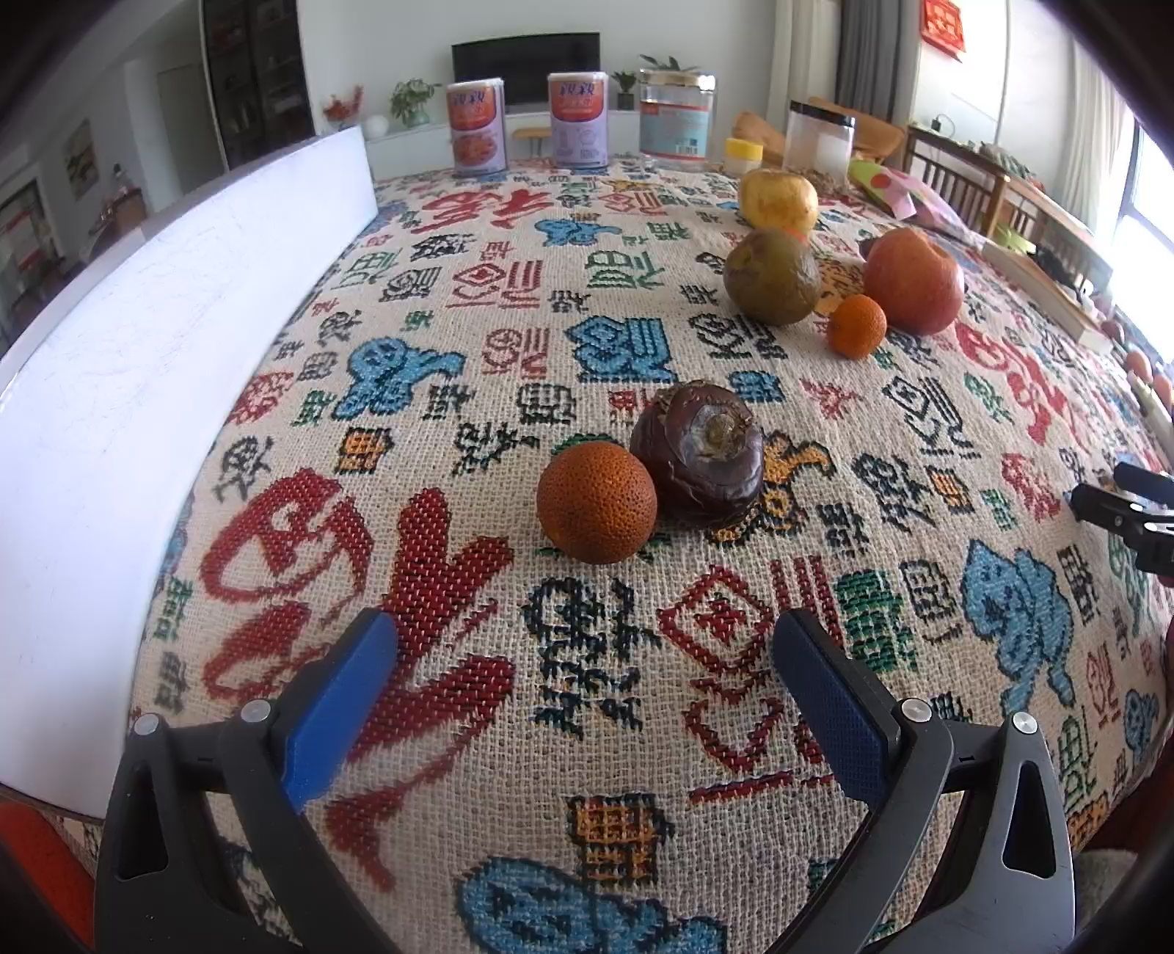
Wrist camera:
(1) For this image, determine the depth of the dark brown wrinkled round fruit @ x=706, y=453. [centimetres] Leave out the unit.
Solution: 12.1
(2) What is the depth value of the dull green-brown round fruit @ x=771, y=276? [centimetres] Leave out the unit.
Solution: 17.5
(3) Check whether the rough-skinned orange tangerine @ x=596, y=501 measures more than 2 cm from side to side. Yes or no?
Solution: yes
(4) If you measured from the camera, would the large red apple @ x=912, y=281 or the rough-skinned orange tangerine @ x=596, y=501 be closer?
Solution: rough-skinned orange tangerine
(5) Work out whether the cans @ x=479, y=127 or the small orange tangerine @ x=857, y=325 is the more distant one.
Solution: cans
